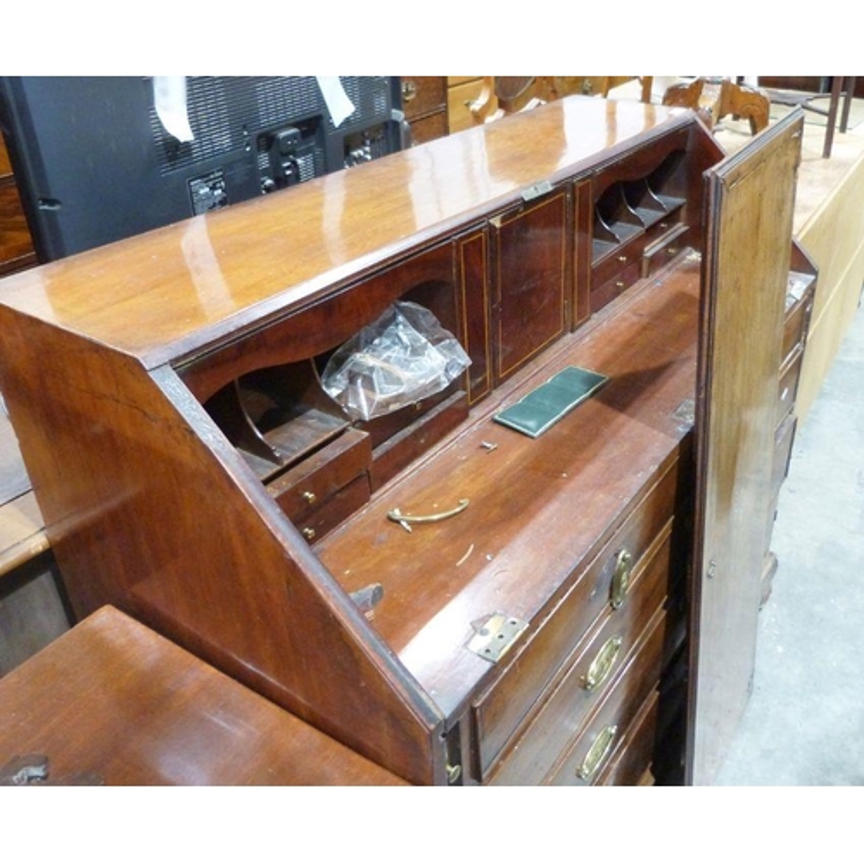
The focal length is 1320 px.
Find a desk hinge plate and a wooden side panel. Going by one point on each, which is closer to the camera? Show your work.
Desk hinge plate: pixel (495, 636), depth ≈ 135.9 cm
Wooden side panel: pixel (735, 424), depth ≈ 170.9 cm
Compare the depths: 135.9 < 170.9
Answer: desk hinge plate
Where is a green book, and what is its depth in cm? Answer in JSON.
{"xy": [552, 401], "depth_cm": 172.3}
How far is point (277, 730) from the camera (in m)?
1.317
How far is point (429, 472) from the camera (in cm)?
159.7
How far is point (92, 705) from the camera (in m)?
1.359
